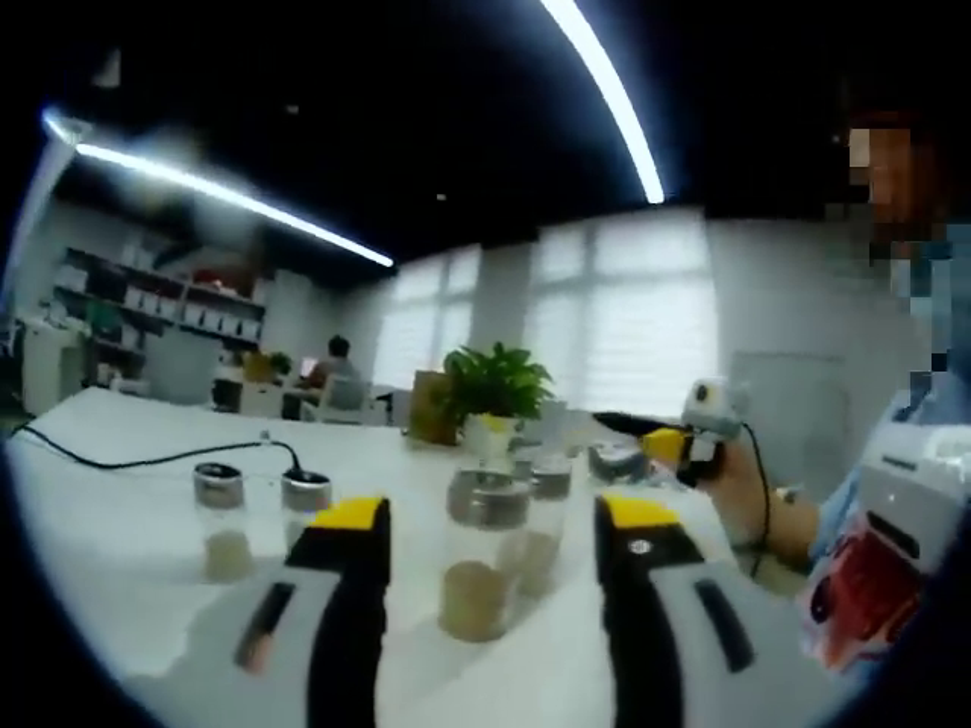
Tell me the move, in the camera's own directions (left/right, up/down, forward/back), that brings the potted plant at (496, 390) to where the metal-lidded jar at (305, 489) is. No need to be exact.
153 millimetres left, 3 millimetres down, 801 millimetres back
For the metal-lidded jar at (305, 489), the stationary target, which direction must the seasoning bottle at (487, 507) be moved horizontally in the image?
left
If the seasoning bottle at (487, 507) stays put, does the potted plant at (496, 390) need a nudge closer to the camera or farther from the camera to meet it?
closer
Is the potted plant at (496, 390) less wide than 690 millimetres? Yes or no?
yes
